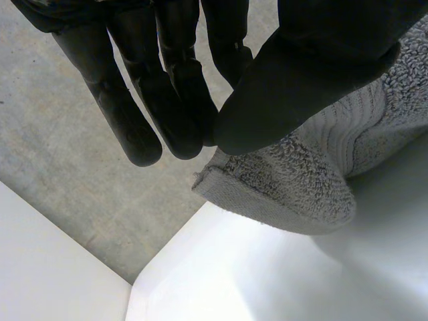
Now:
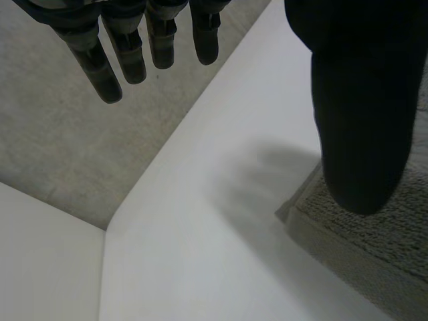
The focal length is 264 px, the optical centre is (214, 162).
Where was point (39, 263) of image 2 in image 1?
[69, 308]
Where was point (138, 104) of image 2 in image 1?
[182, 168]
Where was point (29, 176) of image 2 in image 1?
[77, 220]
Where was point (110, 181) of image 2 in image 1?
[145, 235]
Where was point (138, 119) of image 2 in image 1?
[181, 181]
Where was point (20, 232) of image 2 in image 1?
[59, 273]
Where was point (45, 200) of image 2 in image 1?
[84, 245]
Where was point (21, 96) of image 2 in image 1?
[88, 151]
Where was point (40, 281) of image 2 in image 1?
out of view
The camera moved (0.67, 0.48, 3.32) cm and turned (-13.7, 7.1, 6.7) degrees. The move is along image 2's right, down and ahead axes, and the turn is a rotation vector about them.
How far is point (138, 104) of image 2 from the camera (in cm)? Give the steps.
Match in image 1: (182, 168)
Lens distortion: small
With the camera's turn undone = (182, 168) rotated by (13.7, -7.1, -6.7) degrees = (144, 109)
Parallax in x = 144 − 138 = 6 px, too small to triangulate
Estimated depth ≈ 57.1 cm
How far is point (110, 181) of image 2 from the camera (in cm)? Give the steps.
Match in image 1: (145, 235)
Lens distortion: small
With the camera's turn undone = (145, 235) rotated by (13.7, -7.1, -6.7) degrees = (118, 181)
Parallax in x = 118 − 110 = 8 px, too small to triangulate
Estimated depth ≈ 59.6 cm
